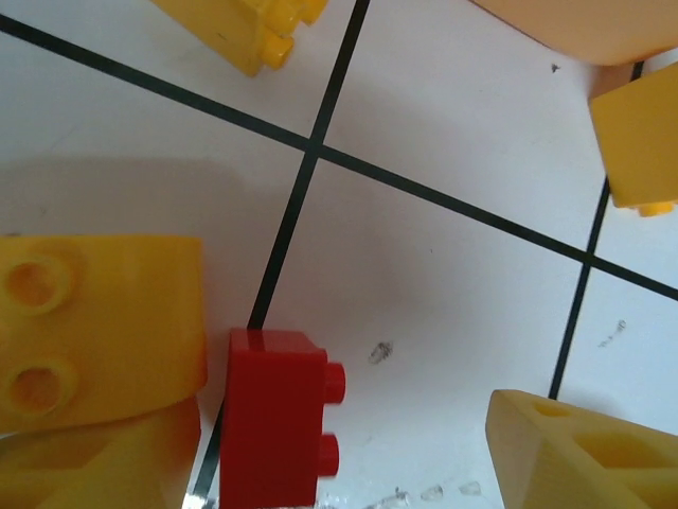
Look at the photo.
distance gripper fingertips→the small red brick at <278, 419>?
Approximately 1.7 cm
